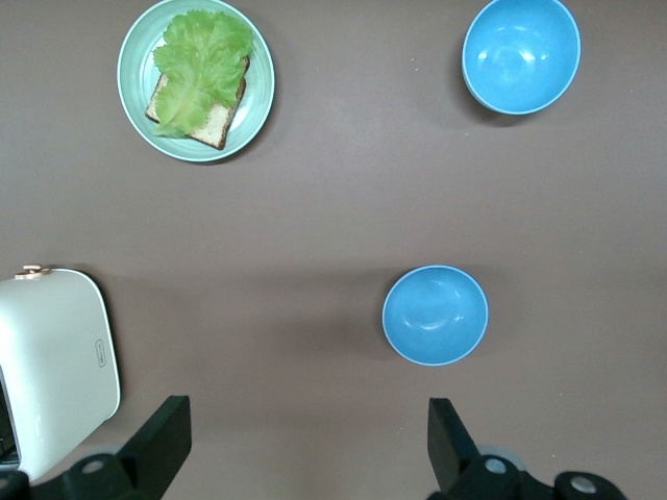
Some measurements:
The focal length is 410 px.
- the white toaster fingertip range (centimeters): 44.4
